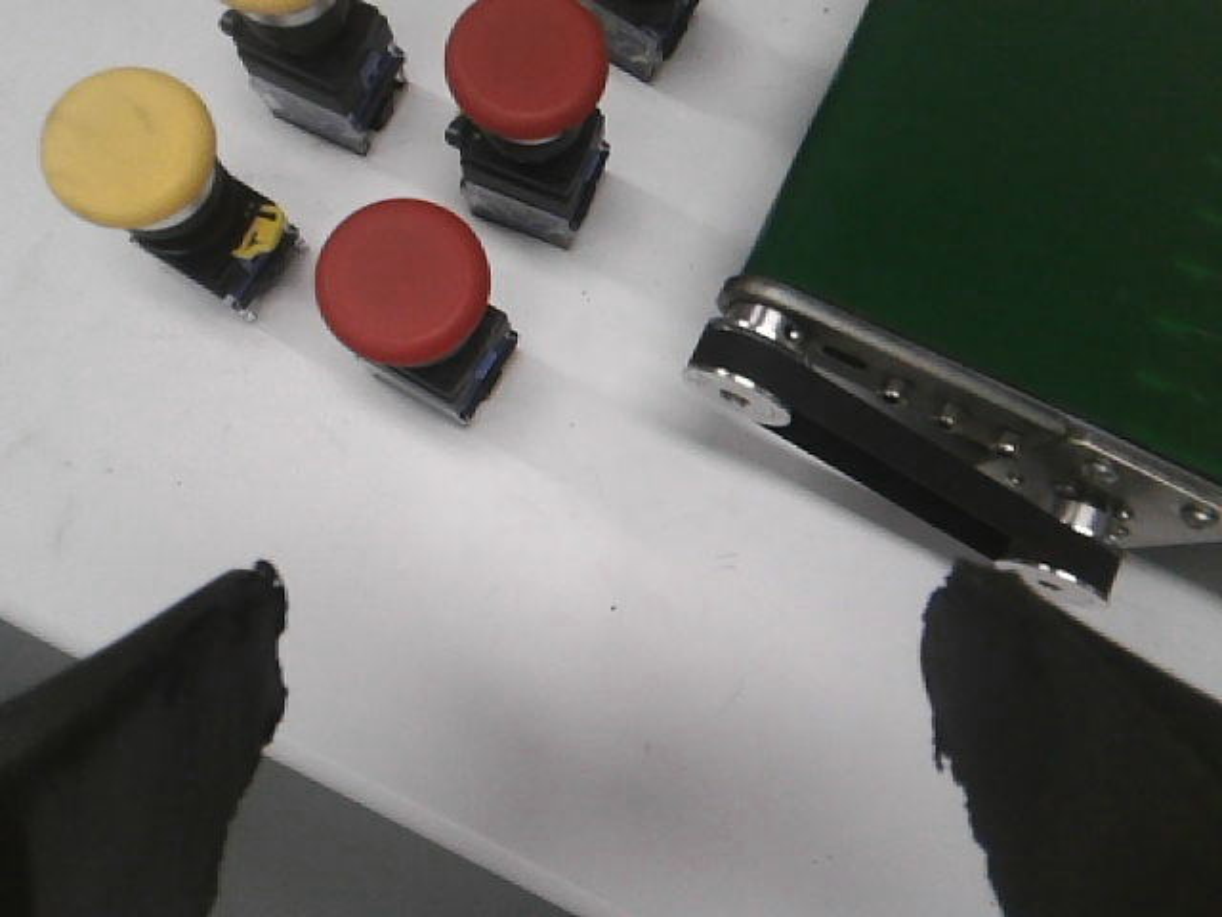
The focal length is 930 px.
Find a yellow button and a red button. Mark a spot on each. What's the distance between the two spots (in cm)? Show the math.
Yellow button: pixel (128, 134), depth ≈ 20.9 cm
Red button: pixel (401, 277), depth ≈ 20.5 cm
Gap across the image ≈ 6.9 cm
Depth gap = 20.9 - 20.5 = 0.4 cm
Straight-line distance = √(gap across the image² + depth gap²) = √(6.9² + 0.4²) = 6.9 cm
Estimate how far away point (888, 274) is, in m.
0.21
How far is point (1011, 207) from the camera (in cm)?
22.0
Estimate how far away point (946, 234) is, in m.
0.22
